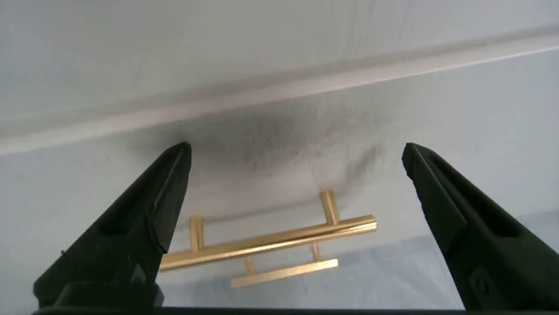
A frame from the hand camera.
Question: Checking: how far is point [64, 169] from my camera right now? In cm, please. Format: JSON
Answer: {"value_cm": 12.8}

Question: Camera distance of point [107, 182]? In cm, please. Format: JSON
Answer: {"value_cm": 13.8}

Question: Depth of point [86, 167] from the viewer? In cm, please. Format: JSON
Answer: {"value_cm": 13.0}

